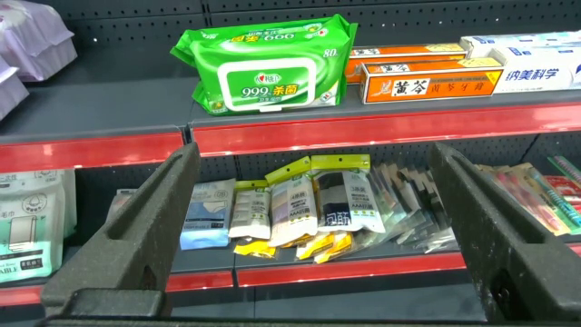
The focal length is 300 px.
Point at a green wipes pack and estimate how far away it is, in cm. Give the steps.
Position in the image: (269, 64)
Opposite edges: (198, 74), (347, 58)
Apparent span = √((347 − 198)² + (74 − 58)²) = 150 px
Physical span ≈ 17.5 cm
Depth = focal length × physical span ÷ apparent span = 300 × 17.5 ÷ 150 = 35.0 cm
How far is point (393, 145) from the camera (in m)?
0.830
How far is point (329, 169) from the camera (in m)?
0.782
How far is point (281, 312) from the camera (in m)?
0.941
